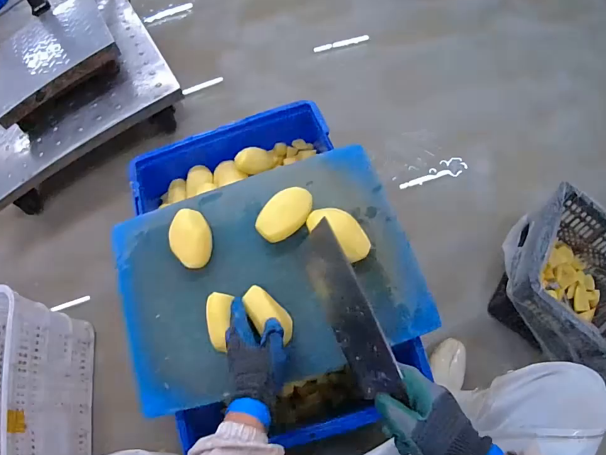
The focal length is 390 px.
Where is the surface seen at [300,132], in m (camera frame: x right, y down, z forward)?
(-0.002, -0.209, 0.848)

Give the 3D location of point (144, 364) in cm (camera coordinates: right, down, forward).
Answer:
(-24.4, 21.5, 54.4)

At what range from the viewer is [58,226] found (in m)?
1.077

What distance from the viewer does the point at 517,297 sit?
724mm

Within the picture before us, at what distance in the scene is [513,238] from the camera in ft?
2.752

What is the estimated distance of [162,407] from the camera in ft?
1.733

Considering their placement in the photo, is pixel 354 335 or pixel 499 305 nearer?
pixel 354 335

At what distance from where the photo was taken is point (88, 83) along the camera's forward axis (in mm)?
986

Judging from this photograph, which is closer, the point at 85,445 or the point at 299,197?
the point at 299,197

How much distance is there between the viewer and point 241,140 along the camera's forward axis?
785 millimetres

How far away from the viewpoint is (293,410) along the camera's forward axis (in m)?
0.749

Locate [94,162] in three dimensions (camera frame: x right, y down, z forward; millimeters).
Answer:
(-637, -211, 1067)

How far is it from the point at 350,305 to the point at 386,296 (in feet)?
0.513

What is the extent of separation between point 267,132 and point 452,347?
62.1cm

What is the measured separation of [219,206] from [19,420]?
58.9 centimetres

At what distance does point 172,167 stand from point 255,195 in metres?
0.242

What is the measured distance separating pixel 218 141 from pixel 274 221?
0.923ft

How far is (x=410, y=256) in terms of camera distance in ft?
1.983

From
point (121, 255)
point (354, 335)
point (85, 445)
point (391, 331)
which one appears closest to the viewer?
point (354, 335)

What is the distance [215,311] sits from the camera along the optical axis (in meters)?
0.539

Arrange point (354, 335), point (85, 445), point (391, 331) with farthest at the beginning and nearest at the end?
point (85, 445), point (391, 331), point (354, 335)

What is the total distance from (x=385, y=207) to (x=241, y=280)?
263mm

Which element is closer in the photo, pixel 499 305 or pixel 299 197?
pixel 299 197
